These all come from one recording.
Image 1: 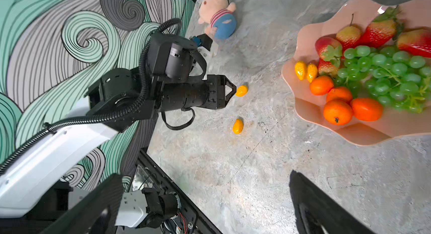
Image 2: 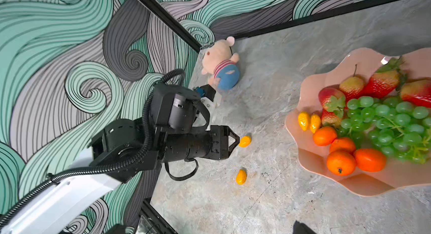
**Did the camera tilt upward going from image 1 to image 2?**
Yes.

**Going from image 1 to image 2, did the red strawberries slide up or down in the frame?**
Down.

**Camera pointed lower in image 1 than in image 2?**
Yes.

